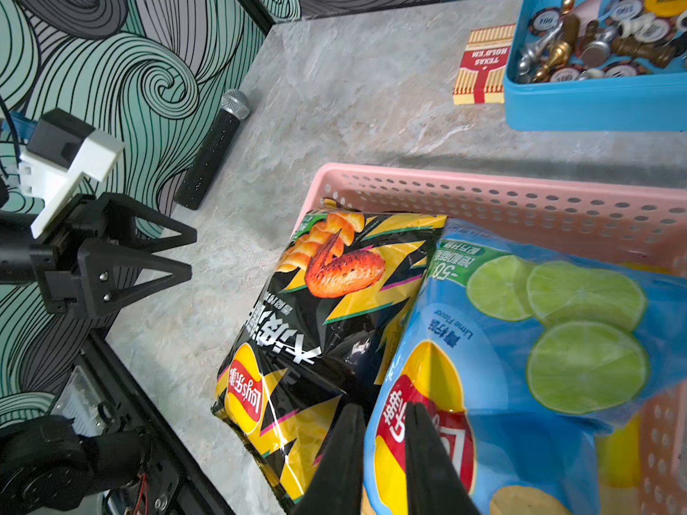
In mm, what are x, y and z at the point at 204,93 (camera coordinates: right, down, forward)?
(-300, -336, 672)

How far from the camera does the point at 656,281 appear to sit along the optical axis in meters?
0.117

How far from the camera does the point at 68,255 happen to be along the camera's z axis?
0.892ft

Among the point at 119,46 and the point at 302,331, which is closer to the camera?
the point at 302,331

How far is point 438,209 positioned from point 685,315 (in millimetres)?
214

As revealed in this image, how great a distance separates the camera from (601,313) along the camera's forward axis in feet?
0.388

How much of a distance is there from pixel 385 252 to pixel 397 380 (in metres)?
0.081

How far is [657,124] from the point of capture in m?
0.227

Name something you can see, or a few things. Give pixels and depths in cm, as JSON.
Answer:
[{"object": "light blue bag", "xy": [538, 356], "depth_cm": 12.4}, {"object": "microphone", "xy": [214, 151], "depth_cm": 58.1}]

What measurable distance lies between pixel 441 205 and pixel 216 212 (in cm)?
41.6

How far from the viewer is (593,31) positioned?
0.265 m

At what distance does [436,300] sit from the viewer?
0.160 m

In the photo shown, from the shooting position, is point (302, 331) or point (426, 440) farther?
point (302, 331)

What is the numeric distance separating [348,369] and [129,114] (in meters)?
0.652

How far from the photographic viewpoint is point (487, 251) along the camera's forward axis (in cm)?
16.3

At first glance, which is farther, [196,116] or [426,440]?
[196,116]

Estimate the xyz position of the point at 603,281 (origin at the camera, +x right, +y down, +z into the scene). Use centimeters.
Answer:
(12.5, 1.1, 12.4)

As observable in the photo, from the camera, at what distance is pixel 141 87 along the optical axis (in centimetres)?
59.5
